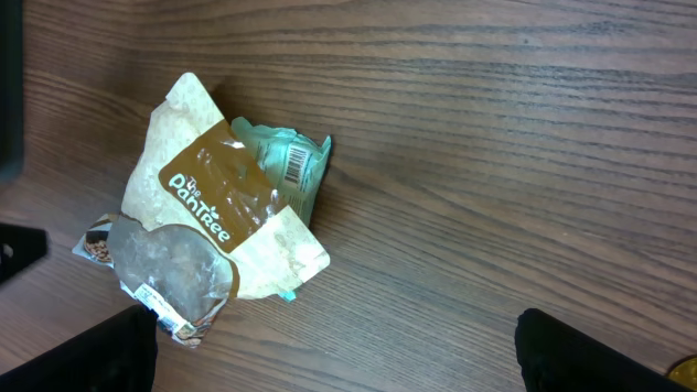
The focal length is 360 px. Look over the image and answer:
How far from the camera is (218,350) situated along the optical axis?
0.337 m

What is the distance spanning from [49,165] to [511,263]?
0.438 meters

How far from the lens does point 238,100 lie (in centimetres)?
27.8

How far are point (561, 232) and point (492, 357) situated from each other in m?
0.103

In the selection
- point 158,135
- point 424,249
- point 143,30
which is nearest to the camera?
point 158,135

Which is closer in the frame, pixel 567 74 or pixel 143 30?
pixel 567 74

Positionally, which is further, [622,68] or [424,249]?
[424,249]

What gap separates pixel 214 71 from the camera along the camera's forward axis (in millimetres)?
279

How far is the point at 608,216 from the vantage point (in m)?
0.217

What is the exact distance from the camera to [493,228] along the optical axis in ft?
0.783

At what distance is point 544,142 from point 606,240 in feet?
0.234

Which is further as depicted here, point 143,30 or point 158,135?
point 143,30

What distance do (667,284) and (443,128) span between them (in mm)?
163

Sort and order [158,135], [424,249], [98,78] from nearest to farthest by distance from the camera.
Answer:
1. [158,135]
2. [424,249]
3. [98,78]

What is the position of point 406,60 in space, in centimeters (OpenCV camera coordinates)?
(3.8, -8.9, 23.4)

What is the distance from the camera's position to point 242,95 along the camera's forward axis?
27.6cm

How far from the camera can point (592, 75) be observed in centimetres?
20.5

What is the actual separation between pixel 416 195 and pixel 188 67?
0.682 feet

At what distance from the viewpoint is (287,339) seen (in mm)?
310

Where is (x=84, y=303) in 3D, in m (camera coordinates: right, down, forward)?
(-0.289, 0.118, 0.385)

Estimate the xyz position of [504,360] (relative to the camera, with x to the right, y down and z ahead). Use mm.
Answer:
(111, 117, 255)

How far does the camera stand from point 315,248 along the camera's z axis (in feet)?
0.715

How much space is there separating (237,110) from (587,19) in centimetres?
23.8
